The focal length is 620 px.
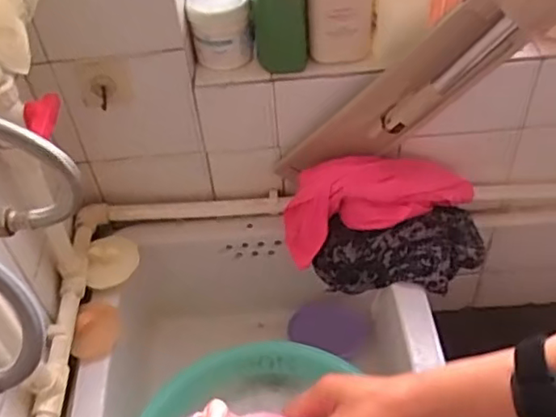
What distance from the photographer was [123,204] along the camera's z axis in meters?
0.829

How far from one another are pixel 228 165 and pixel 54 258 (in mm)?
241

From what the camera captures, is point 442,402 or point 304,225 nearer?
point 442,402

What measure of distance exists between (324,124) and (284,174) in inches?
3.75

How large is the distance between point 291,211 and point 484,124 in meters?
0.258

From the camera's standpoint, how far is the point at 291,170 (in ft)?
2.619

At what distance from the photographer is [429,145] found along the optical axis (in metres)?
0.792

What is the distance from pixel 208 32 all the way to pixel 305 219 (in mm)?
244

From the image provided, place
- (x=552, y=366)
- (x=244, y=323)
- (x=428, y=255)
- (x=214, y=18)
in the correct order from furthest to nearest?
1. (x=244, y=323)
2. (x=428, y=255)
3. (x=214, y=18)
4. (x=552, y=366)

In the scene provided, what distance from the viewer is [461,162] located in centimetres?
81.0

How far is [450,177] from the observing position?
2.525 feet

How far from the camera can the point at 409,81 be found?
0.680 metres

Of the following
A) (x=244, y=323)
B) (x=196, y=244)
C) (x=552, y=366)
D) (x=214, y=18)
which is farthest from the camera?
(x=244, y=323)

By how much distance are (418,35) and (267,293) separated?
0.401 metres

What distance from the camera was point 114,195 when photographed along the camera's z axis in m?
0.825

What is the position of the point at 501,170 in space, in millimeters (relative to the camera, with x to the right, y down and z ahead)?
(289, -50, 817)

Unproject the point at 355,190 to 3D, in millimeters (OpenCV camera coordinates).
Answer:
(92, -21, 740)

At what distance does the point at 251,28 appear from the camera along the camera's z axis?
708 millimetres

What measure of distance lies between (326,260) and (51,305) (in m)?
0.333

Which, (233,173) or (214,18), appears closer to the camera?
(214,18)

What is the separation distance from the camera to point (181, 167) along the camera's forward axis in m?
0.795

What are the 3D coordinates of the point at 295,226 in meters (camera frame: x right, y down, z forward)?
(0.021, 0.022, 0.764)
